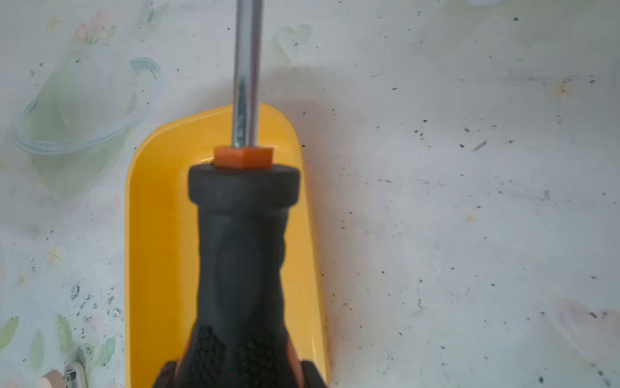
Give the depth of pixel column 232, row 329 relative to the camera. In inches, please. It's 2.8 in away.
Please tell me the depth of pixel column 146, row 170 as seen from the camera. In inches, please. 11.7 in from the camera.
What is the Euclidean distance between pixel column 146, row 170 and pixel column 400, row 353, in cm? Around 25.4 cm.
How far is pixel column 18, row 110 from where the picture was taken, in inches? 17.1 in or so.
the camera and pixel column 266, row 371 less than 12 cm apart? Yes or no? Yes.
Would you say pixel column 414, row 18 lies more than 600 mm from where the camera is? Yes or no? No.
